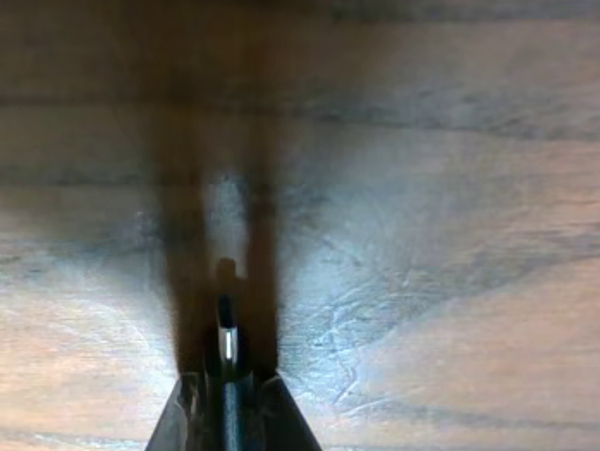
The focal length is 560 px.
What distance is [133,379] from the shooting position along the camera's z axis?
0.09 metres

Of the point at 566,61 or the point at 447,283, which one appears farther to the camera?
the point at 447,283

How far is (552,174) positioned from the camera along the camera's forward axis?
0.222 ft

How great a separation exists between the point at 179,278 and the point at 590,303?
0.195 feet

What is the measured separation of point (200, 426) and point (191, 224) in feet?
0.09

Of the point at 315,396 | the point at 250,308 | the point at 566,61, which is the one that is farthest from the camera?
the point at 315,396

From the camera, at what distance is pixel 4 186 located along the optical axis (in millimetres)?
58

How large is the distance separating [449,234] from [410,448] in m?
0.07

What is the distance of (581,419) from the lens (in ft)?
0.38

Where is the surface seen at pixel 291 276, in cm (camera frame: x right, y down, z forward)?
(-0.1, 0.7, 7.4)

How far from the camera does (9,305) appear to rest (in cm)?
7.4

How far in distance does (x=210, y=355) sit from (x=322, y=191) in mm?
37

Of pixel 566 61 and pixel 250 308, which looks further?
pixel 250 308

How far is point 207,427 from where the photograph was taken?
0.07m

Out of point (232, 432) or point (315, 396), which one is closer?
point (232, 432)

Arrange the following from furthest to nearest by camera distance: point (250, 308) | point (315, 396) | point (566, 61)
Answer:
point (315, 396)
point (250, 308)
point (566, 61)

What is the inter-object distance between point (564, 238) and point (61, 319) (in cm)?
6.9

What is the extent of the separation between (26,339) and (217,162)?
0.149 ft

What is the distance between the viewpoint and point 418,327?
0.09 metres

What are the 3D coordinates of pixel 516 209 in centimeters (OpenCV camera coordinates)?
(2.5, -0.2, 7.1)

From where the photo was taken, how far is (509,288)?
0.08 m

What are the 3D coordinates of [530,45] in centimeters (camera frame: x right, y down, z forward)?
(2.1, -1.7, 5.5)

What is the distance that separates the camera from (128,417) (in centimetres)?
10.1
